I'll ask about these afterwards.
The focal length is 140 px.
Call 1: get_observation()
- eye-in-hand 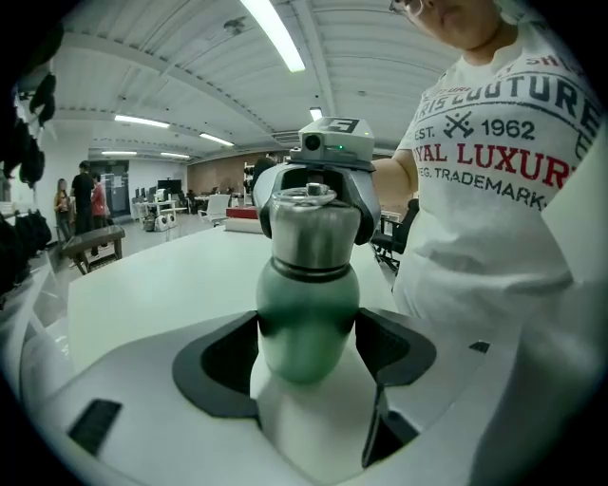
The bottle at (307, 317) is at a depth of 85 millimetres.
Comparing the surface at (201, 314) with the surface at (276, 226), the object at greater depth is the surface at (201, 314).
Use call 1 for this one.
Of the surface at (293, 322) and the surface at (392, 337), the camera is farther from the surface at (293, 322).
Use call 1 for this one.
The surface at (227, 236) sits 446 millimetres from the camera.
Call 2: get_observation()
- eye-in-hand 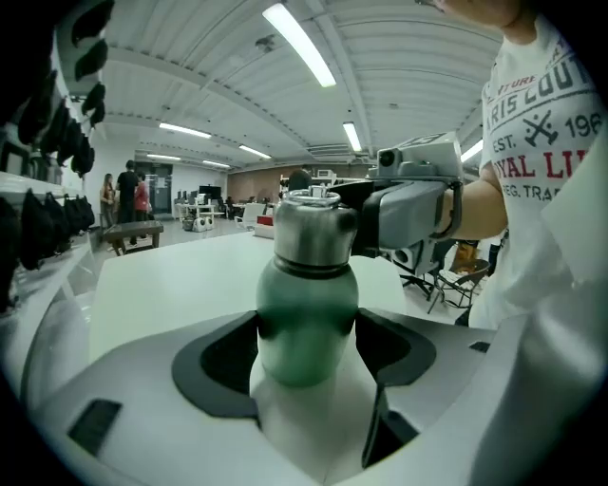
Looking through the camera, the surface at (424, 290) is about 1530 millimetres away.
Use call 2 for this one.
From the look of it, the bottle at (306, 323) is 85 millimetres from the camera.
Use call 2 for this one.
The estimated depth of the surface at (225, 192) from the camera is 5348 millimetres.
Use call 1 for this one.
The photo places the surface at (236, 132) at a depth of 3638 millimetres.
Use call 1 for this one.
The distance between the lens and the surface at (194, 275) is 229 millimetres.
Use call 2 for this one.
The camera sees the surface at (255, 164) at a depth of 5026 millimetres.
